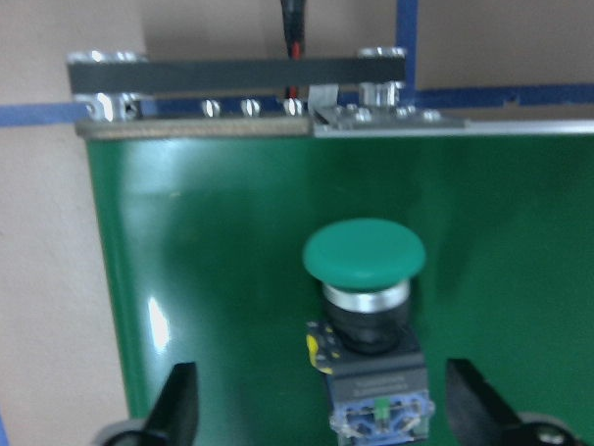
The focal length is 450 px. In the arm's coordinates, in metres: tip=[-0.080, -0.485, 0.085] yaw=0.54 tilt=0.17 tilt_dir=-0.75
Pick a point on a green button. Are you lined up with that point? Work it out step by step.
Green button: at (357, 255)
Where the gripper would land: (317, 372)
Error right in the image ≈ 0.014 m
Error up in the image ≈ 0.042 m
Image right, in the arm's axes = (cos(yaw), sin(yaw)) = (cos(0.54), sin(0.54)) = (0.858, 0.514)
Image up, in the arm's axes = (-sin(yaw), cos(yaw)) = (-0.514, 0.858)
Move = error right × image right + error up × image up = 0.014 × (0.858, 0.514) + 0.042 × (-0.514, 0.858) = (-0.010, 0.043) m
New position = tip + move = (-0.080, -0.485) + (-0.010, 0.043) = (-0.090, -0.442) m
Distance to move = √((-0.010)² + 0.043²) = 0.044 m
Lined up (within 0.02 m)? 0.044 ≥ 0.02, so no
